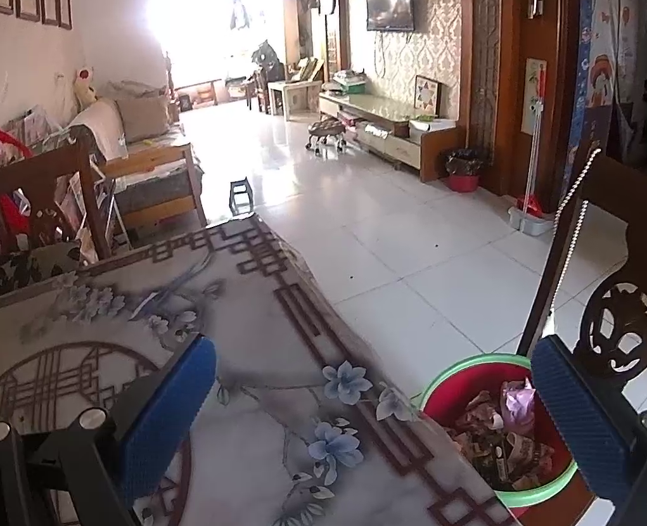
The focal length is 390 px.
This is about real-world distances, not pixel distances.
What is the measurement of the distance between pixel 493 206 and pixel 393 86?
165.4cm

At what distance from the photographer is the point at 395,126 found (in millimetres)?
2849

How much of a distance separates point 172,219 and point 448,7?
2.493 metres

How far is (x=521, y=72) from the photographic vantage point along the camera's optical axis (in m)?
1.971

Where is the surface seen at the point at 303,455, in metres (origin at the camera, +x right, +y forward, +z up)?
(-0.026, 0.375, -0.203)

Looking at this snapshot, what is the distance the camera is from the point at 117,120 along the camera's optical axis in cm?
285.1

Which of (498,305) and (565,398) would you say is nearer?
(565,398)

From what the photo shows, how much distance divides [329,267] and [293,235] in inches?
15.87

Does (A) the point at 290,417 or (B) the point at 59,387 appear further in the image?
(B) the point at 59,387

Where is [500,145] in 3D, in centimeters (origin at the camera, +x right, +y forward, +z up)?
(115.8, 229.1, 77.0)

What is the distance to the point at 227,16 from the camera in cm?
473.9

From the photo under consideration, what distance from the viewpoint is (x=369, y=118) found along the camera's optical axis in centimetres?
323.5

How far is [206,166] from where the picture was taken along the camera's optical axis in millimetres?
3381

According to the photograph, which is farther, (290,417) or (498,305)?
(498,305)

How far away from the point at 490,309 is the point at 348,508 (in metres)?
1.446

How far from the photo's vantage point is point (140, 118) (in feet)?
10.359

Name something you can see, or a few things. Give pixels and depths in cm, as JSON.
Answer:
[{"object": "trash bin", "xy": [531, 497], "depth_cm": 34.3}]

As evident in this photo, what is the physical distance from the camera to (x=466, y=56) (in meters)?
2.271
